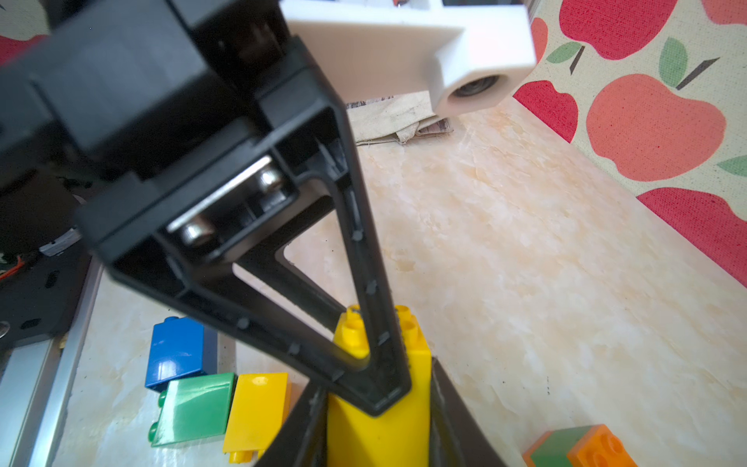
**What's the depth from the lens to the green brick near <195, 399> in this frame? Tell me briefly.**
The depth is 163 mm.

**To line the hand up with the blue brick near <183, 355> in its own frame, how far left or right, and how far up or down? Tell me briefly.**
It's 131 mm to the left and 65 mm down.

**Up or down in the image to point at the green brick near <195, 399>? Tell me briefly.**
Down, as the camera sees it.

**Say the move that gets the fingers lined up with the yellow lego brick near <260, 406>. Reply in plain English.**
74 mm to the left and 82 mm down to line up with the yellow lego brick near <260, 406>.

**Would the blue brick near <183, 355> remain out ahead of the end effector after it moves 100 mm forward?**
nope

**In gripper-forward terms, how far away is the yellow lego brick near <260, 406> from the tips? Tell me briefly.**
37 mm or so.

